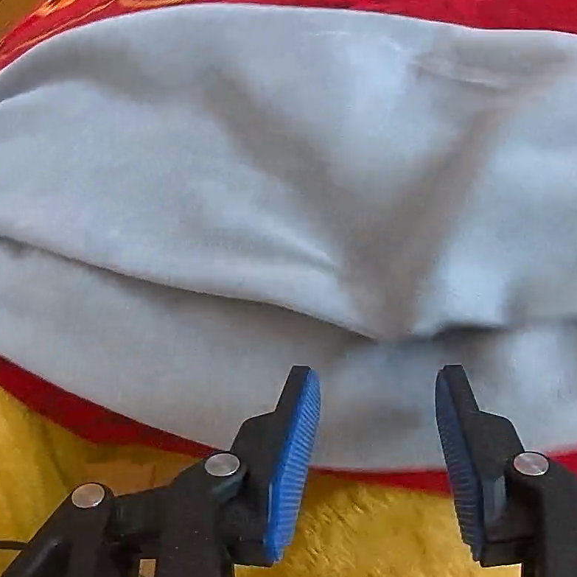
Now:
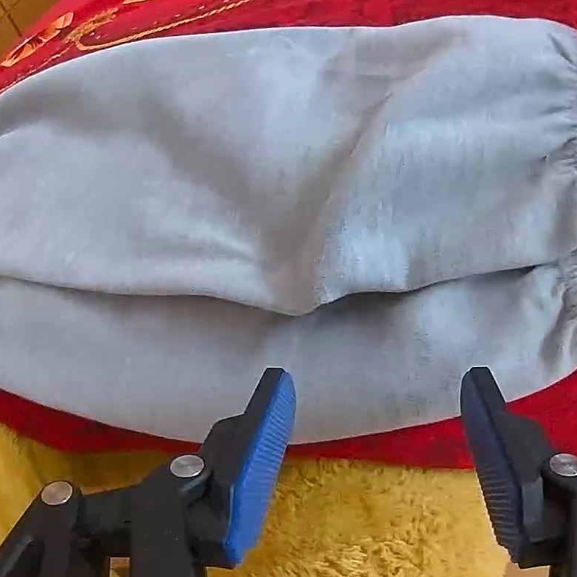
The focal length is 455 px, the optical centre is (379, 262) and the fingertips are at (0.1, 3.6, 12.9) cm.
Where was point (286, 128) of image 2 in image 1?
[373, 127]
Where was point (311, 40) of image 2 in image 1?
[398, 30]
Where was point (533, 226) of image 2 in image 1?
out of view
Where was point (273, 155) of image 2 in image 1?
[358, 156]
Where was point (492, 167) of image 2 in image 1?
out of view
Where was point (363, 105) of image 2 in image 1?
[463, 115]
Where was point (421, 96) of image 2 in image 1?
[530, 117]
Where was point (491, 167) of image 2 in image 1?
out of view
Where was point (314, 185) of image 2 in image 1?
[407, 196]
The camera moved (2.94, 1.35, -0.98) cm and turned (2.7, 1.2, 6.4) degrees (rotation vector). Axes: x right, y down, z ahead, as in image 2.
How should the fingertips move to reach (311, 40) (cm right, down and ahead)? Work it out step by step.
Match in image 1: (398, 30)
Lens distortion: too large to triangulate
Estimated depth ≈ 21.4 cm
Right of the camera ≈ -3.6 cm
Down from the camera ≈ -11.5 cm
From the fingertips = (right, down, depth) − fingertips = (-3.6, -11.5, 21.4) − (0.1, 3.6, 12.9) = (-3.7, -15.1, 8.5) cm
Is that point where the fingertips would close? no
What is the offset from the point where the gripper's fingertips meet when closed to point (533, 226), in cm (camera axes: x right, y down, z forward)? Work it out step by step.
Match in image 1: out of view, so can't triangulate
Estimated depth ≈ 14.9 cm
Right of the camera ≈ 5.2 cm
Down from the camera ≈ -1.2 cm
From the fingertips = (right, down, depth) − fingertips = (5.2, -1.2, 14.9) − (0.1, 3.6, 12.9) = (5.1, -4.8, 2.0) cm
Is that point where the fingertips would close? no
